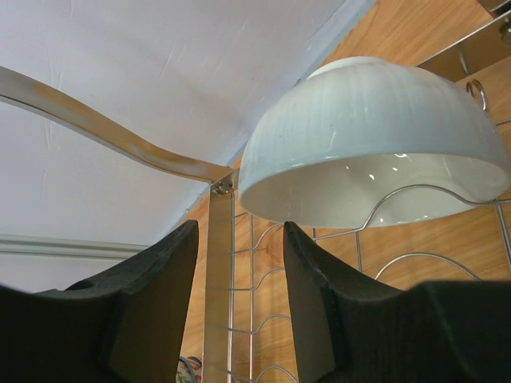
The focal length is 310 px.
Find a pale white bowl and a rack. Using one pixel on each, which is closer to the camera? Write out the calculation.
Pale white bowl: pixel (373, 127), depth: about 10.0 cm
Rack: pixel (460, 60), depth: about 15.2 cm
Compare the depths: 10.0 < 15.2
Closer to the camera: pale white bowl
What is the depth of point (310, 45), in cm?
35.4
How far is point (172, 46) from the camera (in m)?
0.33
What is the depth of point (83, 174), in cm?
48.3
